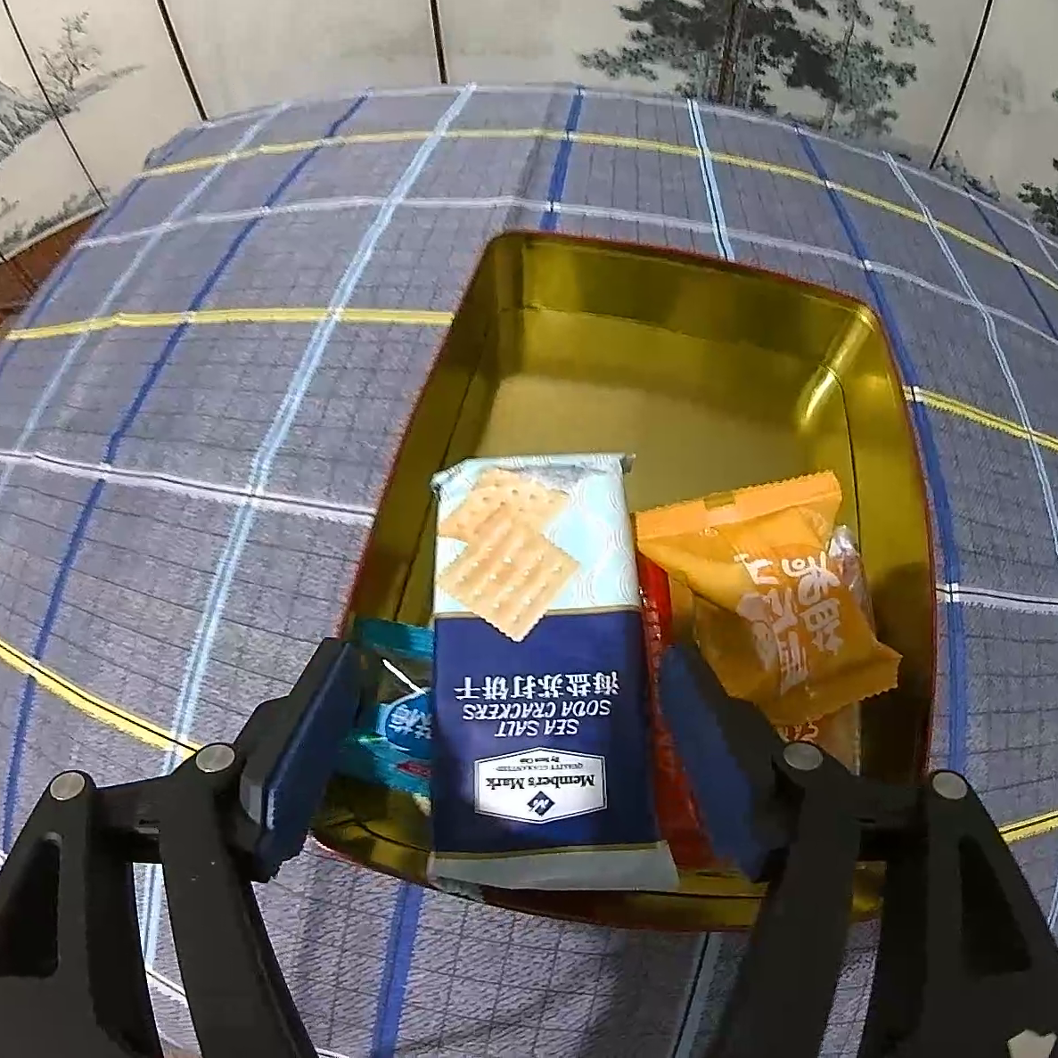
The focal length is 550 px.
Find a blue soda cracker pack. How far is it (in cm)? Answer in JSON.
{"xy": [543, 798], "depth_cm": 11.1}
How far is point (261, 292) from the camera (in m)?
0.28
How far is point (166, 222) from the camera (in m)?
0.34
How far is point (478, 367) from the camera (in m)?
0.23
